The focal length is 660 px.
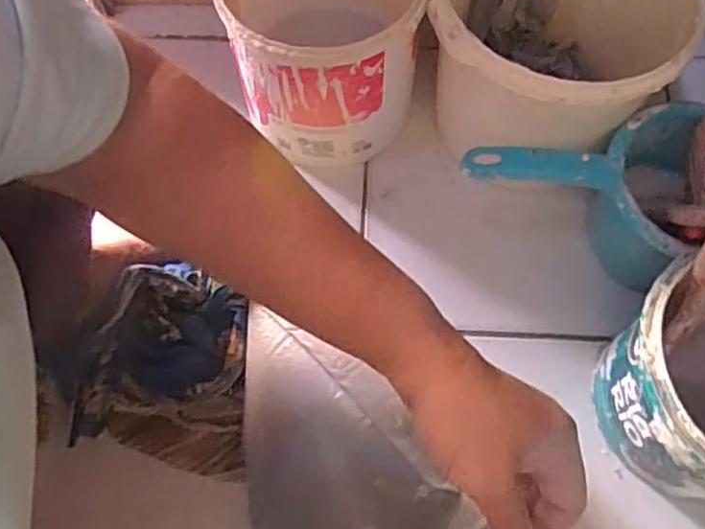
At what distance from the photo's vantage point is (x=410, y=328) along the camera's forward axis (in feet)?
1.082

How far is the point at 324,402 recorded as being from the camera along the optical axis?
0.483 m

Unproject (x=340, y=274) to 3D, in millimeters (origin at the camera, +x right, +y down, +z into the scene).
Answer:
(-5, 4, 326)

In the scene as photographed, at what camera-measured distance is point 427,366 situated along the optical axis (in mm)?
330

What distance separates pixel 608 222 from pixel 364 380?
28.0 centimetres

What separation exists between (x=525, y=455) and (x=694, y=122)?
34.5cm

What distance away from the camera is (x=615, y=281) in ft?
1.929

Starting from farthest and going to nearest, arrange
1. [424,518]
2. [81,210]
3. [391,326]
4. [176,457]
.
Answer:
[176,457] > [81,210] > [424,518] > [391,326]

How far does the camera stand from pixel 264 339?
1.763ft

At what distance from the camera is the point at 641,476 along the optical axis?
53.6 centimetres

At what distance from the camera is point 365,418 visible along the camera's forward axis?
1.522 ft

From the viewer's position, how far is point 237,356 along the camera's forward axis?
564 millimetres

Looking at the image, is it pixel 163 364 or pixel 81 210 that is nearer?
pixel 81 210

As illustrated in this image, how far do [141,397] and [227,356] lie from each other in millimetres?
73

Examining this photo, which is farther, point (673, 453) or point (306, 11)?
point (306, 11)

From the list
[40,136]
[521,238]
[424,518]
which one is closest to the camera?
[40,136]

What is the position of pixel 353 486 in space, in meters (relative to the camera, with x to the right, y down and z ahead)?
(0.001, 0.140, 0.449)

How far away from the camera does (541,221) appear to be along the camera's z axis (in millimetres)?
618

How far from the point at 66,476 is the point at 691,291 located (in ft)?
1.608

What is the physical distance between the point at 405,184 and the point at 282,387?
237 mm

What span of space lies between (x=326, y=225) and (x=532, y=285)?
0.333m

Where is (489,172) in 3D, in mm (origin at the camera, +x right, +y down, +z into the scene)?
(111, -75, 522)
